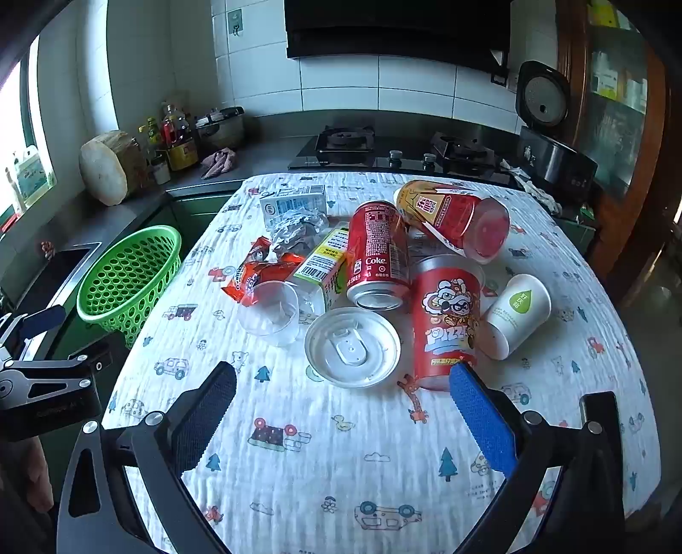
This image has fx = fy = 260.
What's the camera's distance to the spot at x=141, y=385 in inches? -> 9.1 inches
Say the depth of the spot at x=530, y=111. Give it in inches. -> 24.3 inches
If I'm looking through this camera, how far away is the spot at x=508, y=245 in inches? -> 15.3 inches
Report the depth value at the spot at x=243, y=321. Give it in inches. -> 11.4 inches
Can you tell how far the spot at x=504, y=177 is from the camera in inches? -> 27.0 inches
Based on this photo, what's the distance between the spot at x=141, y=385 and the spot at x=365, y=120 in inches? -> 44.7 inches
What's the camera depth reading for the spot at x=524, y=171 in inches? -> 27.8 inches
